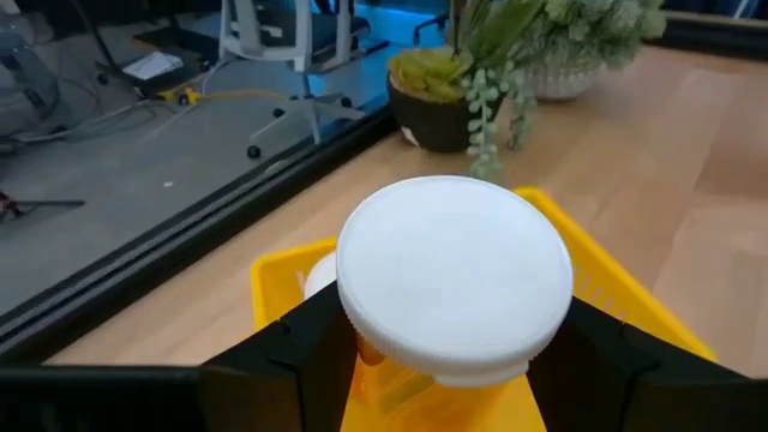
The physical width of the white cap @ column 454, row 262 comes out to 43 millimetres.
